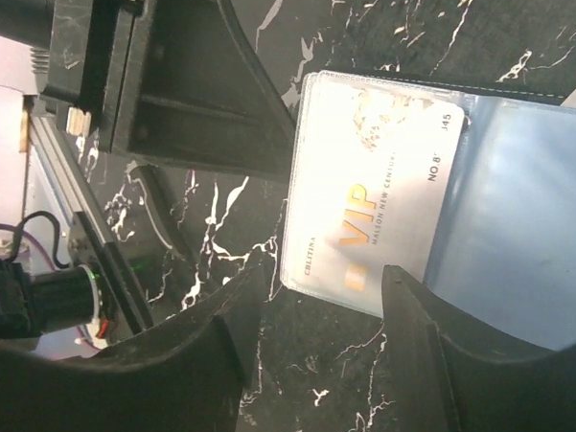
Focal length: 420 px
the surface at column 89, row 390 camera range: 45 millimeters
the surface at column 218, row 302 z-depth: 106 millimeters
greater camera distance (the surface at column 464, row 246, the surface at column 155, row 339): the surface at column 464, row 246
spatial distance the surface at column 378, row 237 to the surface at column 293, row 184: 41 millimeters
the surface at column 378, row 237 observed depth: 165 millimeters
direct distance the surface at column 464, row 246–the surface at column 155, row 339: 114 millimeters
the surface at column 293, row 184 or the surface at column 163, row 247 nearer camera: the surface at column 293, row 184
